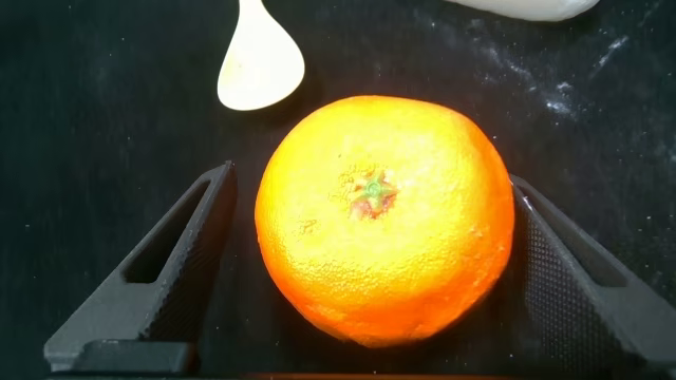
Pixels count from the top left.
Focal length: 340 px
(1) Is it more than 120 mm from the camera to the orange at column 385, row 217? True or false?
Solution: False.
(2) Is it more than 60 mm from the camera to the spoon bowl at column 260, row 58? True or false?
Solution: True.
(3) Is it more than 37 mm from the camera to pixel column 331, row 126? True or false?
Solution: True.
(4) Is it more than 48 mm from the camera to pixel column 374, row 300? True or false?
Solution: True.
